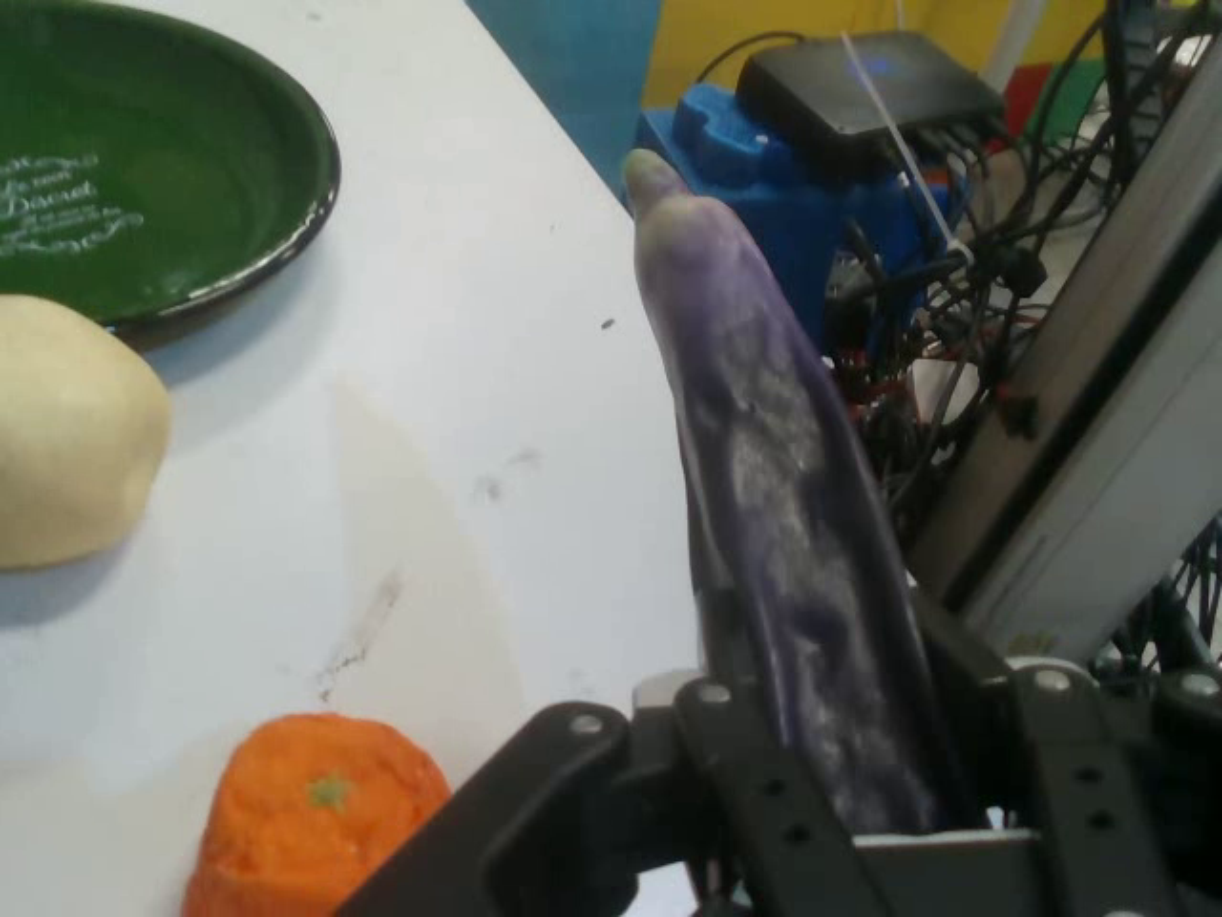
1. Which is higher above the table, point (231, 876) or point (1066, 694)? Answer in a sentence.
Of point (231, 876) and point (1066, 694), point (1066, 694) is higher.
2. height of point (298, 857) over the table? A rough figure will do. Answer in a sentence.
Point (298, 857) is 5cm above the table.
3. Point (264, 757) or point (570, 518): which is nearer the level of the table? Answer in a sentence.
Of point (264, 757) and point (570, 518), point (570, 518) is lower.
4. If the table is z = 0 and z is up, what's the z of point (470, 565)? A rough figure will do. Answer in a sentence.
Point (470, 565) is 0cm above the table.
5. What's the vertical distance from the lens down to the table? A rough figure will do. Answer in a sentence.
The camera is 29cm above the table.
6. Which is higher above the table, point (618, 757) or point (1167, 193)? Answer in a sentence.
Of point (618, 757) and point (1167, 193), point (618, 757) is higher.
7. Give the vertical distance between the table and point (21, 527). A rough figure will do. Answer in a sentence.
Measured up from the table, point (21, 527) is at 3cm.
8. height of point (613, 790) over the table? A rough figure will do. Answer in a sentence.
Relative to the table, the height of point (613, 790) is 17cm.
